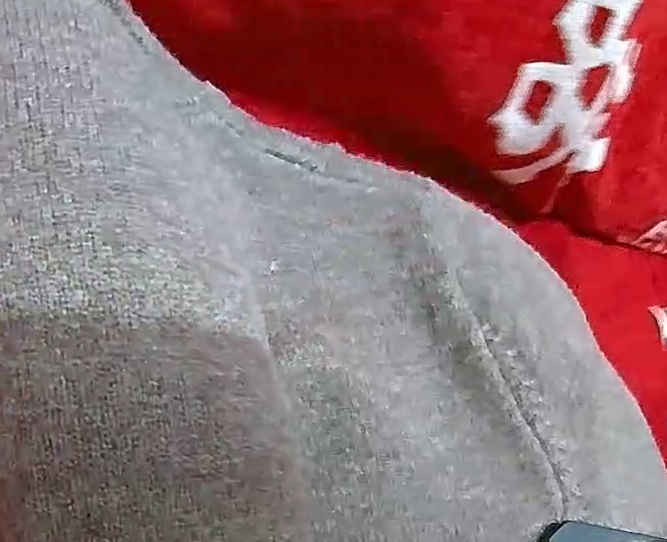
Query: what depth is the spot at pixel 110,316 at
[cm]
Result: Approx. 9.0 centimetres
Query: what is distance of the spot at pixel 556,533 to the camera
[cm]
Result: Approx. 16.0 centimetres
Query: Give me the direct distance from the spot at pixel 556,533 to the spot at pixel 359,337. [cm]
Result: Approx. 8.1 centimetres
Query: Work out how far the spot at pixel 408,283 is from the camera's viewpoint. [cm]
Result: Approx. 18.0 centimetres
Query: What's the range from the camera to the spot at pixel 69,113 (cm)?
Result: Approx. 10.2 centimetres
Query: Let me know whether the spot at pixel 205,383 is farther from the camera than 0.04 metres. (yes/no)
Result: Yes
